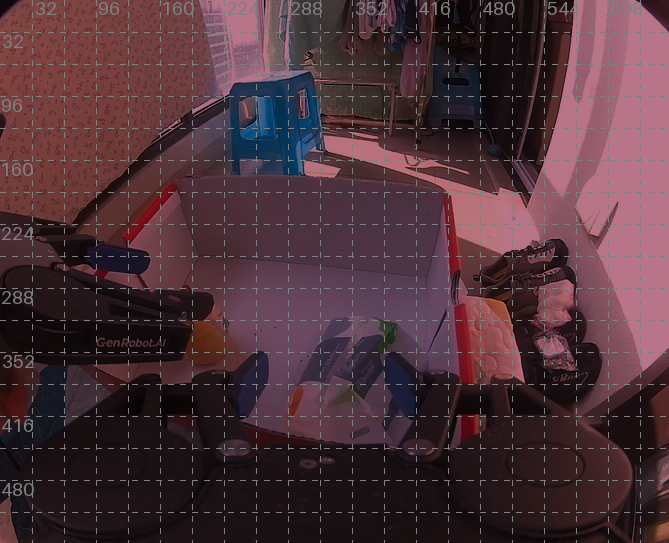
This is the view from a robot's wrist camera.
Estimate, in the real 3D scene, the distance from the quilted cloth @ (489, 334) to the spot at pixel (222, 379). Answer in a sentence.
The distance is about 270 mm.
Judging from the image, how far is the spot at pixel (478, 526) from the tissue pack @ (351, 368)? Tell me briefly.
175 mm or so.
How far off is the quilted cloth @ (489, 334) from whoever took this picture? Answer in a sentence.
The quilted cloth @ (489, 334) sits about 278 mm away.
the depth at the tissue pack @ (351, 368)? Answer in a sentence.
It's 208 mm away.
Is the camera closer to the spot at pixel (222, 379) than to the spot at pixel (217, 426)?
No.
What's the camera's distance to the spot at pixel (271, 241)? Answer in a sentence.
I'd say 328 mm.
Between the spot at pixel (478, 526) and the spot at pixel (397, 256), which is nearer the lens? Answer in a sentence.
Pretty sure it's the spot at pixel (478, 526).
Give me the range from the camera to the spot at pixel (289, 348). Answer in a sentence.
I'd say 278 mm.
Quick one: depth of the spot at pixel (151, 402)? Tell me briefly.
Close to 69 mm.
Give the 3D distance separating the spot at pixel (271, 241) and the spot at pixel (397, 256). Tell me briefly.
Close to 132 mm.
